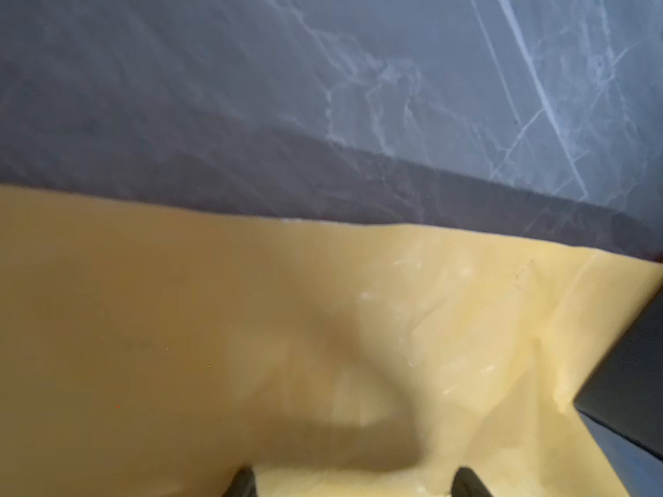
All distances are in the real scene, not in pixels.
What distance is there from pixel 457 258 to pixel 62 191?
90mm

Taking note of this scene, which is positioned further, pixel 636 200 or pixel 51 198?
pixel 636 200

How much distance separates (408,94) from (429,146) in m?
0.013

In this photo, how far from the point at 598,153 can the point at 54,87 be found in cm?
14.4

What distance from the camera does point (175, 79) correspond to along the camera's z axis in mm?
82

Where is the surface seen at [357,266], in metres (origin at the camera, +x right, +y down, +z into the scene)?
(0.007, 0.004, 0.095)

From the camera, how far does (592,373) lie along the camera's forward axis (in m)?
0.126

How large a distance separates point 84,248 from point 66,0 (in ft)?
0.136

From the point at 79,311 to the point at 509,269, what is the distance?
0.106m

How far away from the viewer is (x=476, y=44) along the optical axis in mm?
103

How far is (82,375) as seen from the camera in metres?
0.079

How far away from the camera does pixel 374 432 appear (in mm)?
99

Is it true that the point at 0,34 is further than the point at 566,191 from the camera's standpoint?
No

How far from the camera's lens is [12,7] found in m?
0.073

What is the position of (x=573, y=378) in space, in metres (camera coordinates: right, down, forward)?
(0.082, 0.041, 0.123)

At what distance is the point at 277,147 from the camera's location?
0.090 meters

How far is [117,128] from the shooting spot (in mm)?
80

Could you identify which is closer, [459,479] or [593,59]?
[459,479]

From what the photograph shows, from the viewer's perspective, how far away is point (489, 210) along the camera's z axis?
110 millimetres

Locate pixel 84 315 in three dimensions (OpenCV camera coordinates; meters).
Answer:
(-0.048, 0.012, 0.079)
